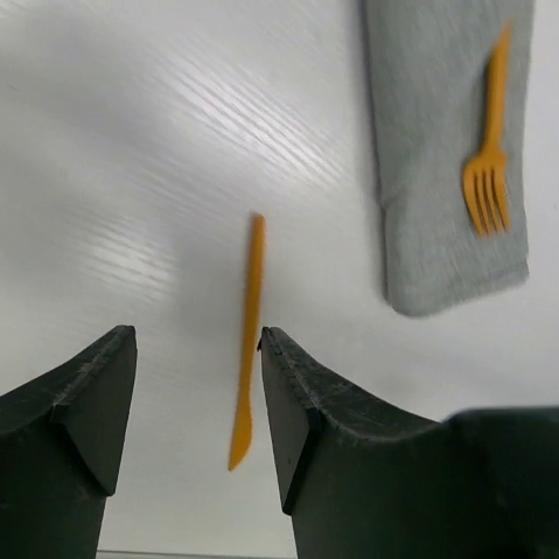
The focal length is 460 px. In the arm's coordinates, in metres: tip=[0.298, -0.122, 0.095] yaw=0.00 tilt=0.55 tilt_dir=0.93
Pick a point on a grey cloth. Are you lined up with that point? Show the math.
Grey cloth: at (431, 46)
Spot straight below the gripper: (143, 245)
Gap right in the image ≈ 0.125 m
Gap up in the image ≈ 0.086 m
Image right, in the arm's axes = (cos(yaw), sin(yaw)) = (cos(0.00), sin(0.00)) = (1.000, 0.000)
Image up, in the arm's axes = (-sin(yaw), cos(yaw)) = (0.000, 1.000)
Move = gap right × image right + gap up × image up = 0.125 × (1.000, 0.000) + 0.086 × (0.000, 1.000) = (0.125, 0.086) m
Goal = tip + move = (0.298, -0.122) + (0.125, 0.086) = (0.423, -0.036) m
Length of the move = √(0.125² + 0.086²) = 0.152 m
Lined up (within 0.02 m)? 0.152 ≥ 0.02, so no
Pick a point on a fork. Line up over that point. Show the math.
Fork: at (483, 180)
Spot straight below the gripper: (143, 245)
Gap right in the image ≈ 0.191 m
Gap up in the image ≈ 0.020 m
Image right, in the arm's axes = (cos(yaw), sin(yaw)) = (cos(0.00), sin(0.00)) = (1.000, 0.000)
Image up, in the arm's axes = (-sin(yaw), cos(yaw)) = (0.000, 1.000)
Move = gap right × image right + gap up × image up = 0.191 × (1.000, 0.000) + 0.020 × (0.000, 1.000) = (0.191, 0.020) m
Goal = tip + move = (0.298, -0.122) + (0.191, 0.020) = (0.489, -0.102) m
Length of the move = √(0.191² + 0.020²) = 0.192 m
Already lined up (within 0.02 m)? 0.192 ≥ 0.02, so no
